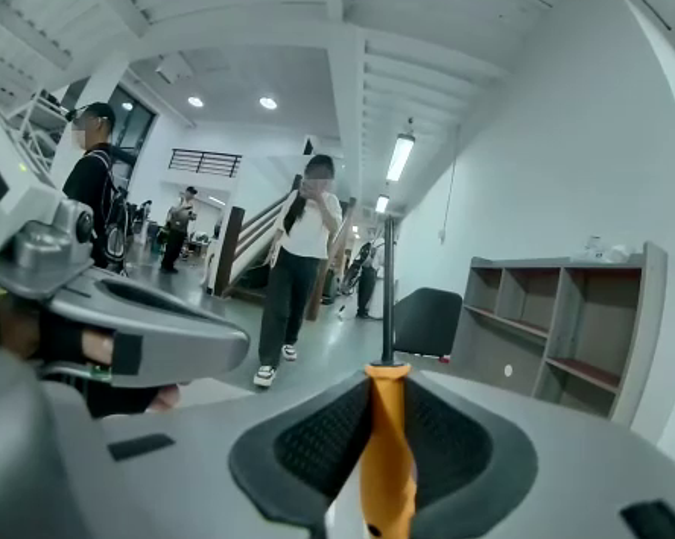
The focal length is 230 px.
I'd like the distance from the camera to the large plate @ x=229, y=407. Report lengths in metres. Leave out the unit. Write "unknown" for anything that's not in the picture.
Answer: unknown
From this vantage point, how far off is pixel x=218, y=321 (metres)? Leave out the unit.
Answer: 0.14
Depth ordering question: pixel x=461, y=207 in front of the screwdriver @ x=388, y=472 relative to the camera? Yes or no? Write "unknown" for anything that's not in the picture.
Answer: no
